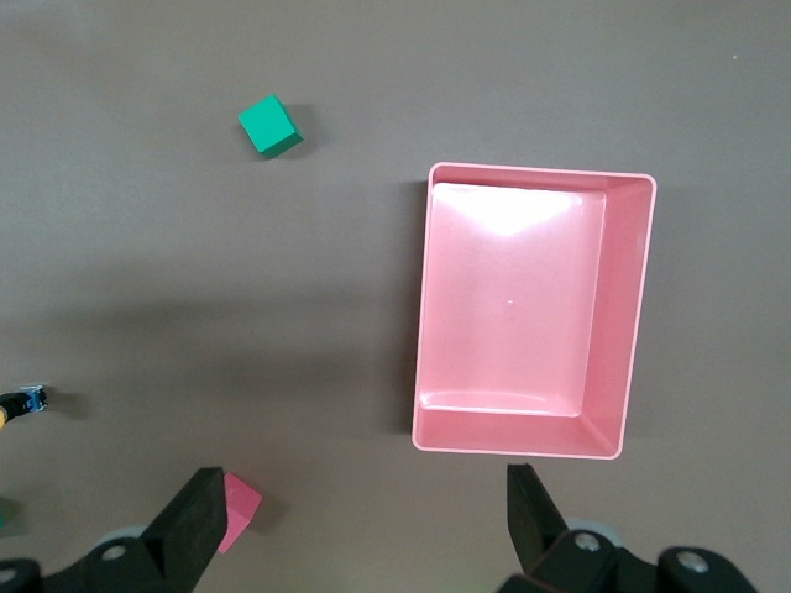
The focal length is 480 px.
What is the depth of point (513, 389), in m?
0.64
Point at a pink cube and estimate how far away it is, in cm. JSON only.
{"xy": [242, 499], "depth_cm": 63.6}
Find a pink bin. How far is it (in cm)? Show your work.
Location: (537, 252)
Opposite edges: (422, 305), (638, 319)
Size in the image = sqrt((638 - 422)^2 + (319 - 305)^2) = 216 px
Actual size: about 25.5 cm
Depth = focal length * actual size / size in the image = 480 * 25.5 / 216 = 56.7 cm
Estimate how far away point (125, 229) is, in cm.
61.1
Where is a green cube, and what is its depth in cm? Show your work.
Location: (267, 124)
Opposite edges: (255, 104), (284, 151)
Size in the image = sqrt((284 - 255)^2 + (151 - 104)^2) = 55 px
Actual size: about 6.2 cm
Depth = focal length * actual size / size in the image = 480 * 6.2 / 55 = 54.1 cm
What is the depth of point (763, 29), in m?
0.56
